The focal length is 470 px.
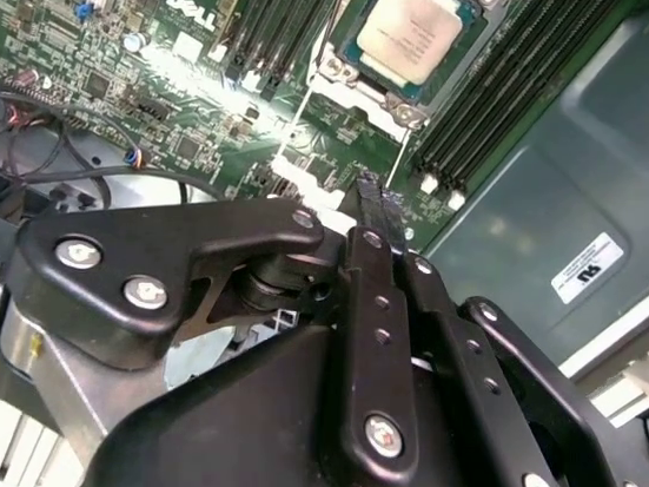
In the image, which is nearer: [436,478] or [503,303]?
[436,478]

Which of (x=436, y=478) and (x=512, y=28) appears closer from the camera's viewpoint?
(x=436, y=478)

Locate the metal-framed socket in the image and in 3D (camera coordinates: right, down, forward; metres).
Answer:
(395, 106), at (0.039, -0.076, 0.259)

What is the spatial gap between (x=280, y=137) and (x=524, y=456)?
9.16 inches

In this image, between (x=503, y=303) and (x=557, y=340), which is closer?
(x=557, y=340)

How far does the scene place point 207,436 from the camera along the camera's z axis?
5.8 centimetres

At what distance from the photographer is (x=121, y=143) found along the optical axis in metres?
0.279

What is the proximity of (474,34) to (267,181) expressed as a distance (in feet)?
0.462

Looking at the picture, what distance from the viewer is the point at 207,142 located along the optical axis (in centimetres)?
27.8

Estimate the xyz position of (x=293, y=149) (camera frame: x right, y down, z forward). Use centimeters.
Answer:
(-1.8, -5.6, 27.9)

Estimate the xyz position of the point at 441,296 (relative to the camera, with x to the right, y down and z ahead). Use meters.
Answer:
(0.030, 0.014, 0.119)

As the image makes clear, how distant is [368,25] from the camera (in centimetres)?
23.3

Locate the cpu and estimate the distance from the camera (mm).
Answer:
[412,27], 233 mm

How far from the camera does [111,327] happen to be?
6.6cm

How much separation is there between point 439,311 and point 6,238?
0.718ft

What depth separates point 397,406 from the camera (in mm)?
68

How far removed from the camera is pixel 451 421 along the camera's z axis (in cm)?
8.1

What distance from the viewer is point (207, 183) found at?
0.282 metres

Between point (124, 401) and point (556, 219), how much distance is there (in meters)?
0.204
